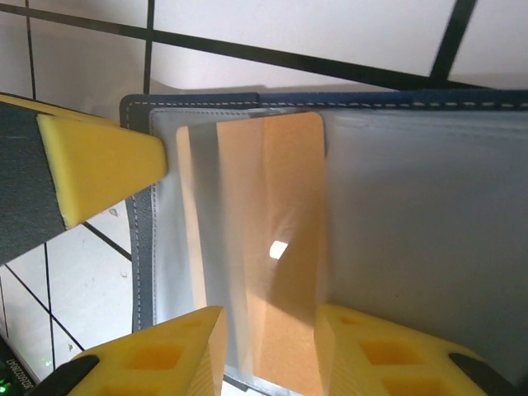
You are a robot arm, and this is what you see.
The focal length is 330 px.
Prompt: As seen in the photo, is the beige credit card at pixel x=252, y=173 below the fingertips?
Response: no

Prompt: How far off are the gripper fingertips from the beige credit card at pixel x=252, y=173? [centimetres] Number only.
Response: 4.3

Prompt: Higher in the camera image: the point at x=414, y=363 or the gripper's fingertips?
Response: the gripper's fingertips

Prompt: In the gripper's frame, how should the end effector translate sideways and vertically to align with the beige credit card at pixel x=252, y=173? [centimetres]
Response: left by 0.6, then up by 3.6

